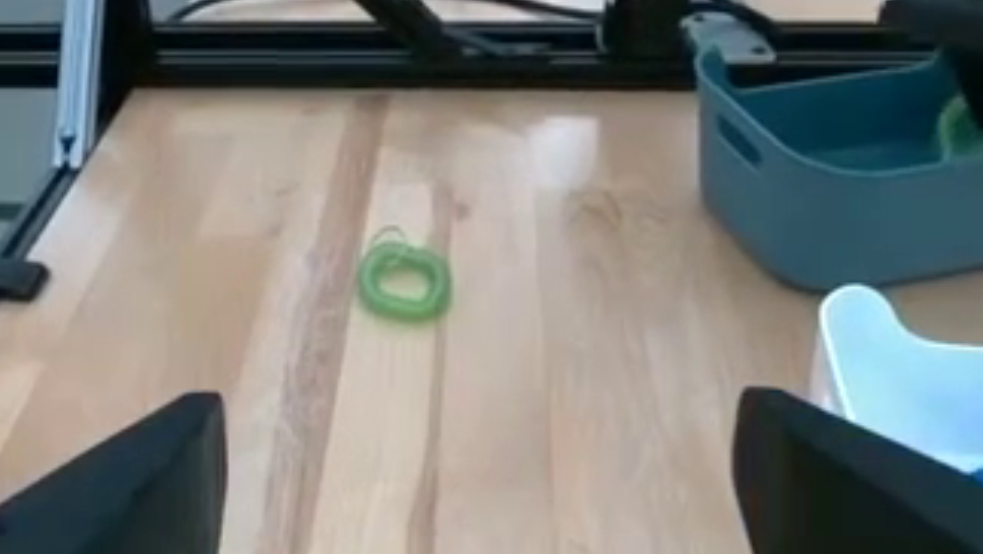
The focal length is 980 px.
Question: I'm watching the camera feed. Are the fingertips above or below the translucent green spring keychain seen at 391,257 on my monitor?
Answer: below

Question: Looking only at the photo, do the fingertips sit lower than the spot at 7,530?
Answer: no

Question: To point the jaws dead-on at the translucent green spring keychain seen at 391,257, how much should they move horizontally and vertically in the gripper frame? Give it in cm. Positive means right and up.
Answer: (-0.5, -12.6)

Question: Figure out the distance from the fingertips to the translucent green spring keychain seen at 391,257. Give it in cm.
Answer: 41.6

